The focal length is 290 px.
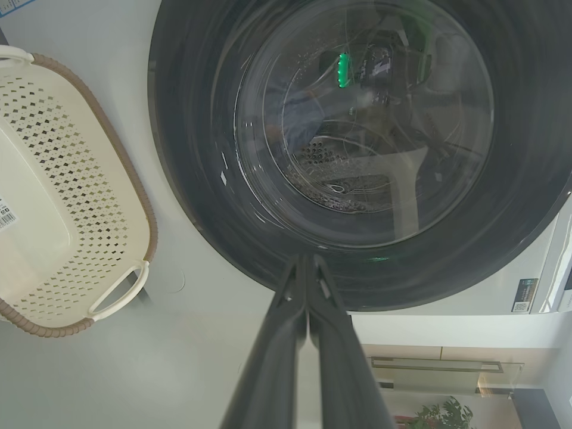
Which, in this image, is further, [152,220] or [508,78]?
[152,220]

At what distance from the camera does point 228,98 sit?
1.245 feet

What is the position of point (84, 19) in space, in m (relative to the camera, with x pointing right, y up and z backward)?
(-0.236, 0.229, -0.352)

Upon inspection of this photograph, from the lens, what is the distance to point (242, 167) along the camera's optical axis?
1.402ft

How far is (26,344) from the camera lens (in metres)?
0.44

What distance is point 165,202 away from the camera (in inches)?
19.14

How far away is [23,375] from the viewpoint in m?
0.44

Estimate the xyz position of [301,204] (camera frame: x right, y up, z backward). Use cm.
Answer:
(2.5, 1.5, -44.5)

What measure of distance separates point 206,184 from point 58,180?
219mm

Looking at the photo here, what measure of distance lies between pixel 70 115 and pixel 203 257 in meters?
0.28

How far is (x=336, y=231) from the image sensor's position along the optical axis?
17.22 inches

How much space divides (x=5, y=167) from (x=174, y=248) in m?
0.26

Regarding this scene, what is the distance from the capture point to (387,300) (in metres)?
0.38

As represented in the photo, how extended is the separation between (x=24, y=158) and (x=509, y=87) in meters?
0.63

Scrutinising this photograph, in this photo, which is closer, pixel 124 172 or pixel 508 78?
pixel 508 78

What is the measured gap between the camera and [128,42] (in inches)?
14.38

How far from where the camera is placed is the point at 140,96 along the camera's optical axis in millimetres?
399

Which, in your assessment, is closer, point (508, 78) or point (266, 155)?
point (508, 78)

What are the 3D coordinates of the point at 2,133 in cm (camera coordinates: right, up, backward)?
(-37.1, 10.6, -38.8)

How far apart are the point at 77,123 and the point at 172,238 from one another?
0.718 feet

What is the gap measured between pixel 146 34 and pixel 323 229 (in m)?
0.34
